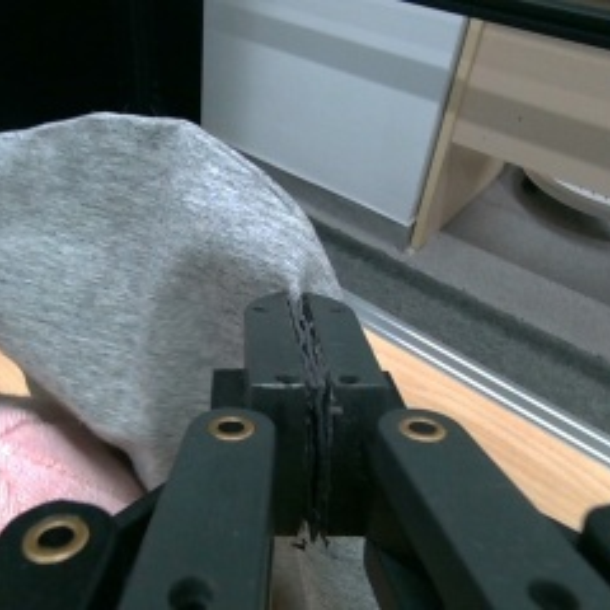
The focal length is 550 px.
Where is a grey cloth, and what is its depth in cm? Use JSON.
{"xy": [92, 230], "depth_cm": 13.5}
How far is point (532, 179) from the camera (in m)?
1.665
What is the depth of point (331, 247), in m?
1.505
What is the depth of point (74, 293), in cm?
13.6
